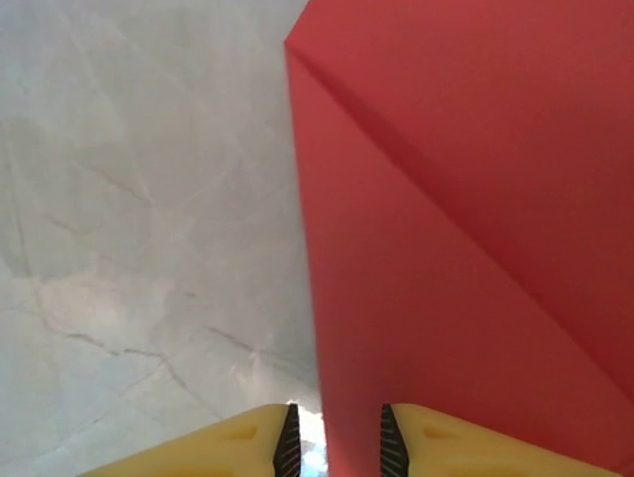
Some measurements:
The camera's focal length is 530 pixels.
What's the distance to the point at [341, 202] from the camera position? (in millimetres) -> 103 millimetres
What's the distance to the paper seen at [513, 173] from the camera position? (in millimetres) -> 87 millimetres
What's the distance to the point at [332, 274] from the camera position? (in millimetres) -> 106 millimetres
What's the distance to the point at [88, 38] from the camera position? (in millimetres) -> 127 millimetres
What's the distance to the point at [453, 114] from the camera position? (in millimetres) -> 90 millimetres
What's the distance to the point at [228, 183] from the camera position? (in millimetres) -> 119 millimetres
